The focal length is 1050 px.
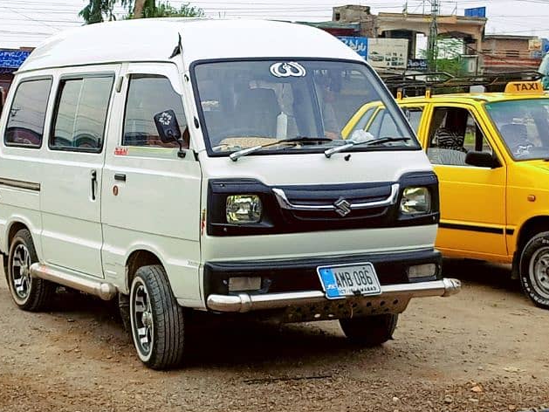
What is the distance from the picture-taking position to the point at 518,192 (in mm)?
9355

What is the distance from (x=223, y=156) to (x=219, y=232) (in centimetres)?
50

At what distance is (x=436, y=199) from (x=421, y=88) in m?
4.54

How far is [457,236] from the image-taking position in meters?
10.0

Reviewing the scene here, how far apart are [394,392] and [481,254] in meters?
3.73

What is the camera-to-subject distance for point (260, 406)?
611 cm

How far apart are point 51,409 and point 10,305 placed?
11.6 feet

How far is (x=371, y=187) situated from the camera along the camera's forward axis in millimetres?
6728

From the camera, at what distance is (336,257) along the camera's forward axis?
261 inches

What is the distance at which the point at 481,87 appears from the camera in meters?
10.8

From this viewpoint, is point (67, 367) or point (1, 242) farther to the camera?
point (1, 242)

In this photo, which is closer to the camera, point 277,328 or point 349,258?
point 349,258

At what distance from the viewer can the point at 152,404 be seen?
6.17 metres

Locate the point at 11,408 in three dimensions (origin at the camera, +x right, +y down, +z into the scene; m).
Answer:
(-1.53, 1.18, 6.11)

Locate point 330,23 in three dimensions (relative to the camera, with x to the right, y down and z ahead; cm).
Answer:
(310, -1014, 5856)

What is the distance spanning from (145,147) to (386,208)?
168 cm

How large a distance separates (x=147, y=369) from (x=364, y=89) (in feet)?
8.04

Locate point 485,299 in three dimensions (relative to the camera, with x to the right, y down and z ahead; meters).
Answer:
(1.95, 0.87, 9.77)

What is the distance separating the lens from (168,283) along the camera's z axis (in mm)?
6804

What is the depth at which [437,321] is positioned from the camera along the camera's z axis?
875cm
